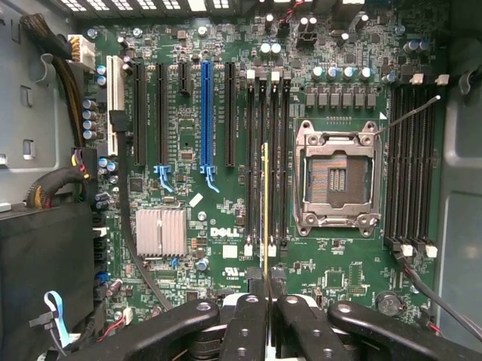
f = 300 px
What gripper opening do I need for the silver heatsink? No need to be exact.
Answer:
5 cm
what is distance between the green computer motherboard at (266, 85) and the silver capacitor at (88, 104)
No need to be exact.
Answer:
16 cm
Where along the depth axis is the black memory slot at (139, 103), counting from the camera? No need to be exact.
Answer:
26 cm
